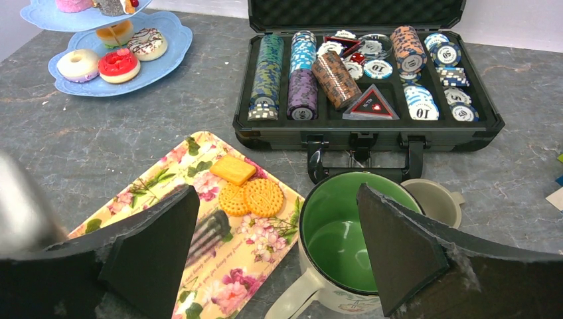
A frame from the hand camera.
Question: width check, the yellow biscuit at pixel [235, 171] vs 6 centimeters: is it wider
Answer: No

Question: Find the distance between the yellow biscuit at pixel [235, 171] and the camera.
Answer: 36.4 centimeters

Question: The green-lined mug and the case: which one is nearer to the camera?
Answer: The green-lined mug

